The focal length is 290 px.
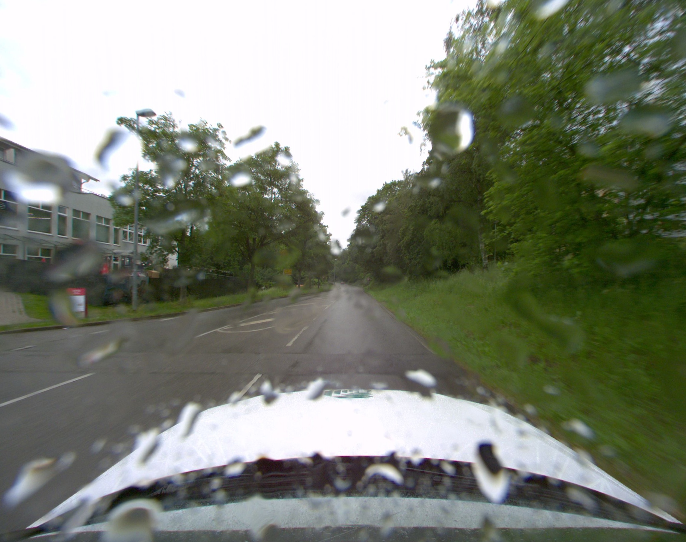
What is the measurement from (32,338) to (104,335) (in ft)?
5.13

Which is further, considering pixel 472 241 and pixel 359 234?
pixel 359 234

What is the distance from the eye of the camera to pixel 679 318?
4.96m

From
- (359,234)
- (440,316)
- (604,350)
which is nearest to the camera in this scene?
(604,350)

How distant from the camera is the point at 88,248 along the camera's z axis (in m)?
26.6

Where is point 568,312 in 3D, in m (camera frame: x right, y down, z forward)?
(5.53, 1.01, 7.08)

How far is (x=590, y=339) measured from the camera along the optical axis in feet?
18.7

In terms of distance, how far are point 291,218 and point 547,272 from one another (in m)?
17.9

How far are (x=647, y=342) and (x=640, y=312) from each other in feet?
3.90

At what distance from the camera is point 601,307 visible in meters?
6.39

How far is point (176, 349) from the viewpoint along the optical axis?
6502 millimetres

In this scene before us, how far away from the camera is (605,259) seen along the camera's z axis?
256 inches

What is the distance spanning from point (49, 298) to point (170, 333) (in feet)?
40.8

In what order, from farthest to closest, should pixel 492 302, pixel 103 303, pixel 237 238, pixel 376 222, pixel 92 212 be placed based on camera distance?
1. pixel 376 222
2. pixel 92 212
3. pixel 237 238
4. pixel 103 303
5. pixel 492 302

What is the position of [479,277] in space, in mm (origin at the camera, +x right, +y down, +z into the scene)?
(6993, 345, 14832)

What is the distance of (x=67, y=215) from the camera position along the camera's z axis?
24431mm

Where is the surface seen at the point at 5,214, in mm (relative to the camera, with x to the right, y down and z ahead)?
(-22755, -3731, 19779)

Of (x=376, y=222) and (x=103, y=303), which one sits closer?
(x=103, y=303)

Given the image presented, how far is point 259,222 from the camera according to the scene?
22862 mm

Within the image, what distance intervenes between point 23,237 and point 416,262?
29637 mm

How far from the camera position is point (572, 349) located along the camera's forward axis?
5501mm

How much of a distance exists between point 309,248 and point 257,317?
3401 cm

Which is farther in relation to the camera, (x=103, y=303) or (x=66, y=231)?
(x=66, y=231)
